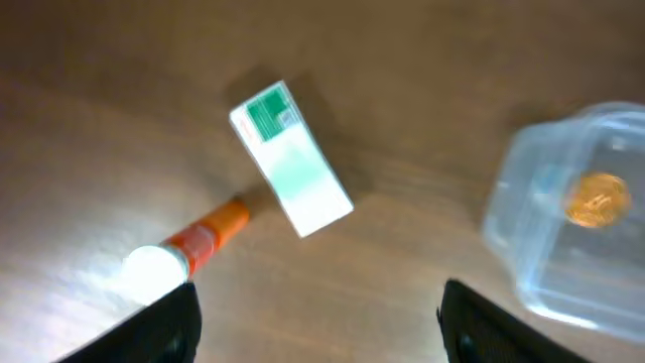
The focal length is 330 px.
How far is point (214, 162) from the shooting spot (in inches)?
12.09

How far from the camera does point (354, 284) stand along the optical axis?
315 millimetres

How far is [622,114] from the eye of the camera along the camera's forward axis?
187 millimetres

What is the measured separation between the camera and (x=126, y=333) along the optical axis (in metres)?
0.07

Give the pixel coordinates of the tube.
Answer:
(192, 247)

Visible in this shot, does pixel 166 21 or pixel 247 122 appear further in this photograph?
pixel 166 21

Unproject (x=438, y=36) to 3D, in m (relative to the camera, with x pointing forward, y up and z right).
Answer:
(0.277, 0.124, 0.097)

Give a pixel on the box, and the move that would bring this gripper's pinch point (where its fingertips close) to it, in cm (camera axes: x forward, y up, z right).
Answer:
[290, 159], offset (17.9, 5.3, -2.7)

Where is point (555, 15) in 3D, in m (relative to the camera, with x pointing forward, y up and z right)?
(0.267, 0.138, 0.191)

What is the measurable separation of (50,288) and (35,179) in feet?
0.38

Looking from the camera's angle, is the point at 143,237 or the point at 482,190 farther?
the point at 143,237

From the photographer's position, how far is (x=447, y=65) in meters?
0.28

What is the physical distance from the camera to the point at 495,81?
0.913 ft

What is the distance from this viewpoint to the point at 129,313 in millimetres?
337

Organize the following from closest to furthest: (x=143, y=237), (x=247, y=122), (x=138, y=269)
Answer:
(x=138, y=269), (x=247, y=122), (x=143, y=237)

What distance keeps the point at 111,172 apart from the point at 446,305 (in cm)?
33.4

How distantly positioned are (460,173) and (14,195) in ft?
1.44

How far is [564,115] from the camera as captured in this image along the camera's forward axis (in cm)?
27.8

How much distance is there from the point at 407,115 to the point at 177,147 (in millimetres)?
214
